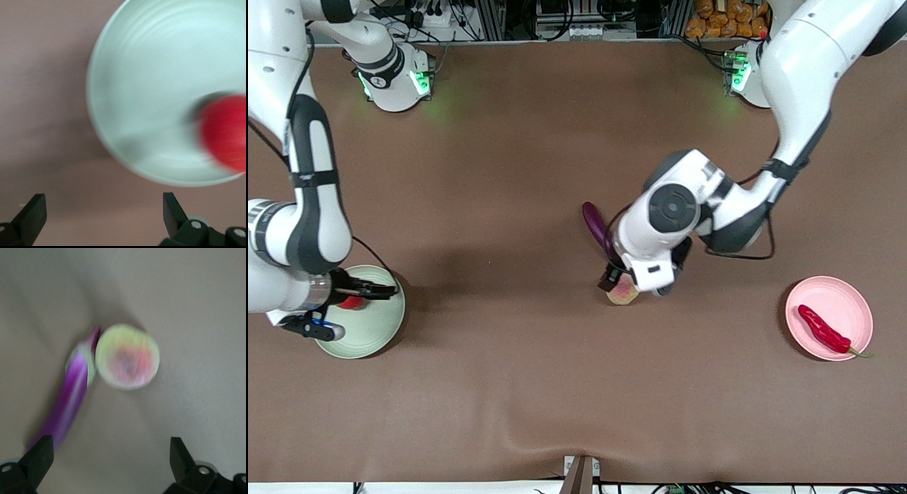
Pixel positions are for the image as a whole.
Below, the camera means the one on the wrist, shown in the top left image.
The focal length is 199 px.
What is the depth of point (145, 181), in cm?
27.8
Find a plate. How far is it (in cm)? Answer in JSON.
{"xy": [146, 93], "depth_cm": 22.4}
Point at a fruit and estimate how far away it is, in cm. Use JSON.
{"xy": [242, 134], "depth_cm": 16.4}
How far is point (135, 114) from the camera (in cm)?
23.5
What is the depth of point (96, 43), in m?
0.215
